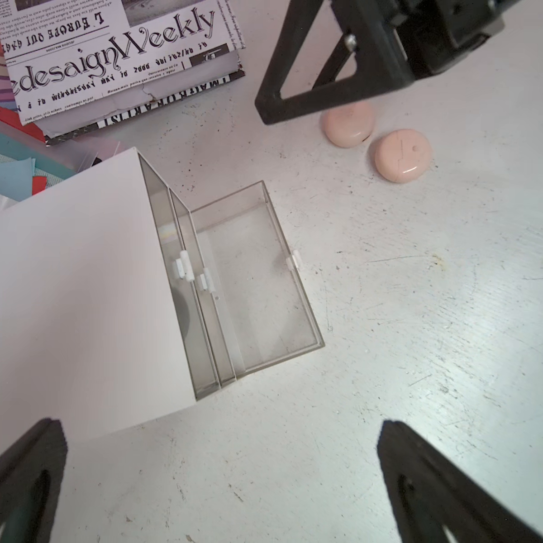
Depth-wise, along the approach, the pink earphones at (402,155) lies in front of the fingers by 23.8cm.
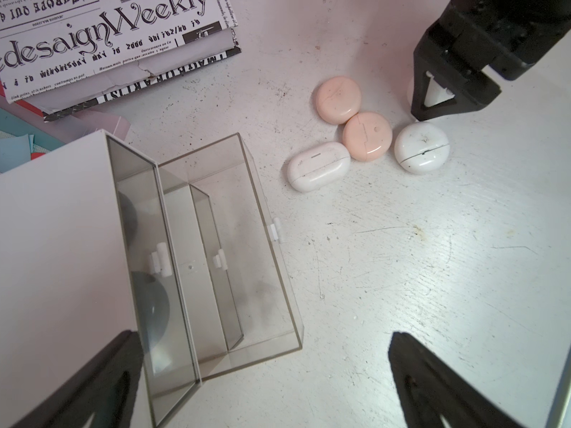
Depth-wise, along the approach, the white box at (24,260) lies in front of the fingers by 4.7cm.
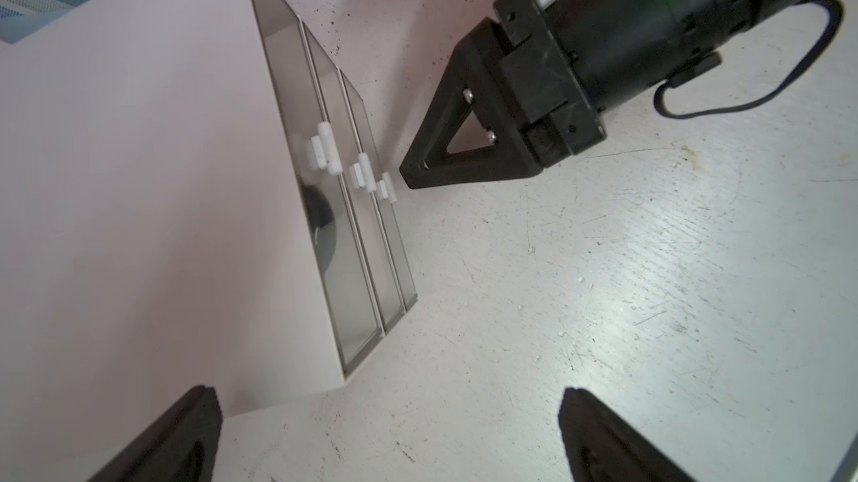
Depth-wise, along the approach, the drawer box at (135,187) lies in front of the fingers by 5.7cm.
